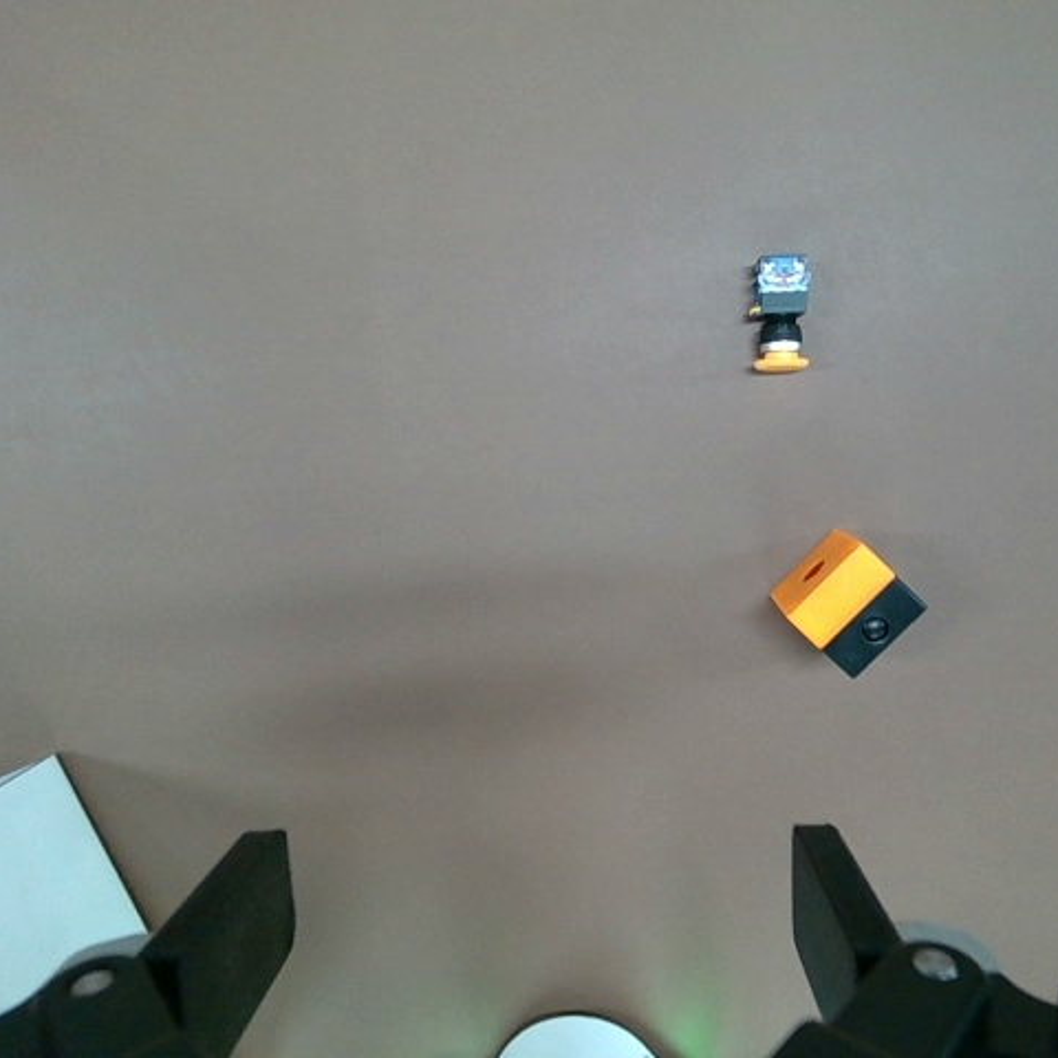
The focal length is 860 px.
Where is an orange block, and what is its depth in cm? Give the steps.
Pixel: (840, 578)
Endpoints: (794, 624), (869, 550)
Size in the image = √((869 − 794)² + (624 − 550)²) = 105 px
Real size ≈ 7.0 cm
Depth = focal length × real size ÷ size in the image = 860 × 7.0 ÷ 105 = 57.3 cm
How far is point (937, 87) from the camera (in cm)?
59.0
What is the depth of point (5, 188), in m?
0.622
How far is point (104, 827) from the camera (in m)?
0.693
